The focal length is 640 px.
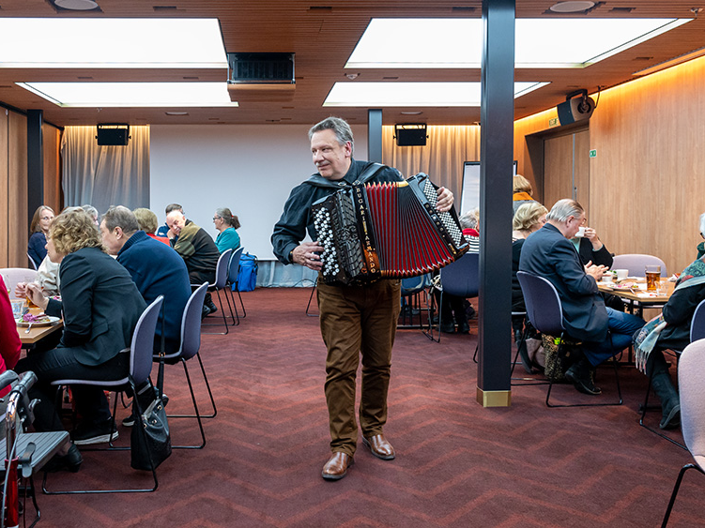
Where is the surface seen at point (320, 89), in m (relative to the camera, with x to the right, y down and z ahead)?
(-0.40, -2.19, 8.03)

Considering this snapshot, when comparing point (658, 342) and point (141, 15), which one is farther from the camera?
point (141, 15)

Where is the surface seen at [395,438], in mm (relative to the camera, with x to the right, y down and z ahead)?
(233, 952, 3522)

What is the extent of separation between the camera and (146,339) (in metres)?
2.89

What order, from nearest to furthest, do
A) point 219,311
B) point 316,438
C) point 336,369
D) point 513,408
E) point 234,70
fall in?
1. point 336,369
2. point 316,438
3. point 513,408
4. point 234,70
5. point 219,311

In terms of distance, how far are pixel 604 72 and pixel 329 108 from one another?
3805 mm

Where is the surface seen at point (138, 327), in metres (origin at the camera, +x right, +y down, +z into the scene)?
(-0.93, 0.28, 2.74)

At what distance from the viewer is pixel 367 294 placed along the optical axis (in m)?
2.91

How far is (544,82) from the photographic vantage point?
7823 millimetres

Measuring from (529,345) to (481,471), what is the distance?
2149 mm

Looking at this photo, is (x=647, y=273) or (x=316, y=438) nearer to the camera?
(x=316, y=438)

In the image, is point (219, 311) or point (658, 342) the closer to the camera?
point (658, 342)

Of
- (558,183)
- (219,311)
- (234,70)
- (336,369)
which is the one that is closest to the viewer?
(336,369)

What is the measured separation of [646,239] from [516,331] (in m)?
3.20

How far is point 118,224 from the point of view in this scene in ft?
12.0

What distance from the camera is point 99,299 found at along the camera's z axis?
2902 mm

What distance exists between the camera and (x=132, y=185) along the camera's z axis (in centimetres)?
1143

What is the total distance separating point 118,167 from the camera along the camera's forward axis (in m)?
11.4

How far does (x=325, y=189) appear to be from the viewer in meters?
2.94

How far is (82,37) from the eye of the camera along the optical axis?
579cm

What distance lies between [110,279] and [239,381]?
2014 mm

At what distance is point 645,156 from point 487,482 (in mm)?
5980

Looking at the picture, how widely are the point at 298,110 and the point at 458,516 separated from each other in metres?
7.82
